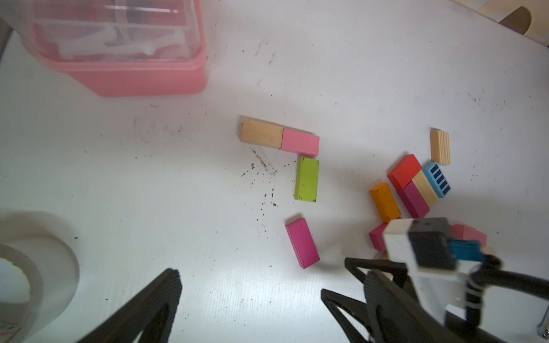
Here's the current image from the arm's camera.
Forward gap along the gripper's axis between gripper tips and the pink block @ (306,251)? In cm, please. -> 13.2 centimeters
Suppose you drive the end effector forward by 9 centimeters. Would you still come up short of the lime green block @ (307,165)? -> Yes
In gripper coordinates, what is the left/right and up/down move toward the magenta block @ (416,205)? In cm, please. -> 24.5 centimeters right, 10.9 centimeters down
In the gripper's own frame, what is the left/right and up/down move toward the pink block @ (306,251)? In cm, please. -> 4.6 centimeters right, 13.1 centimeters down
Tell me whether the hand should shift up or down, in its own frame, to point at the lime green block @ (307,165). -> Down
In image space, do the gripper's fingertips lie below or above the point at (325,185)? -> Below
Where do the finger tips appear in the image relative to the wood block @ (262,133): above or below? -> Below
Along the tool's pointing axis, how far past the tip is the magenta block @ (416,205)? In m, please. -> 0.205 meters
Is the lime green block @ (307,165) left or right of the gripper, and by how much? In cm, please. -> 5.1 centimeters right
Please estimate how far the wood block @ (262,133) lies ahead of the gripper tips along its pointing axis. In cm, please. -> 20.5 centimeters
